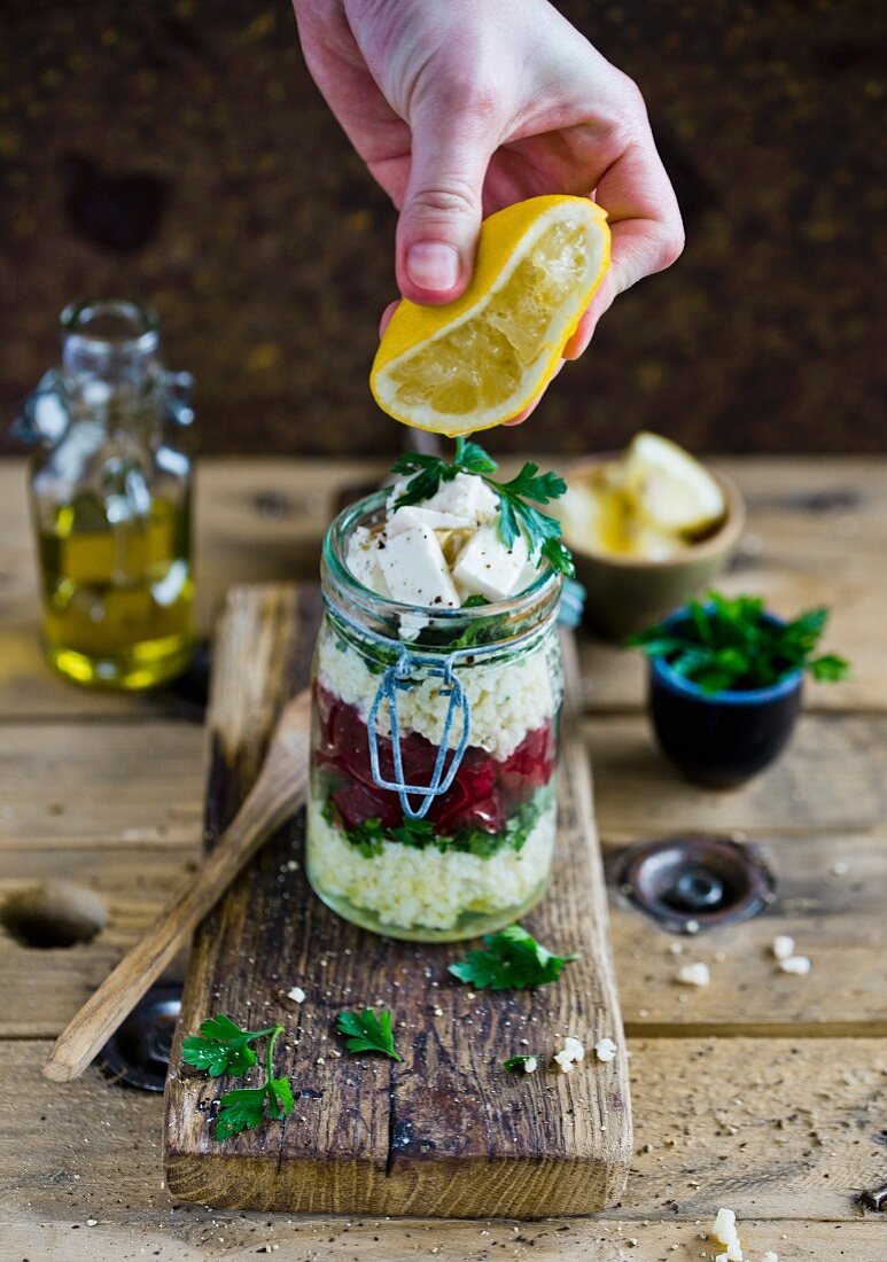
Comparing how far the parsley sprig on salad at pixel [506, 492] and the olive oil bottle are from the camera, the nearer is the parsley sprig on salad.
The span of the glass jar at pixel [432, 753] along its longest direction is 143 millimeters.
The 3D distance between the ceramic bowl at pixel [650, 579] and the olive oil bottle at pixel [111, 503] comes to 216 millimeters.
The estimated length of the parsley sprig on salad at pixel [506, 492] is 62 millimeters.
The real-world width of the glass jar at pixel [432, 753] is close to 77 millimeters.
Measured end to end, the olive oil bottle is approximately 151 millimeters.
In reality, the wooden plank at pixel [438, 1022] is 154 millimeters wide.
The ceramic bowl at pixel [650, 579] has a width of 73 millimeters.
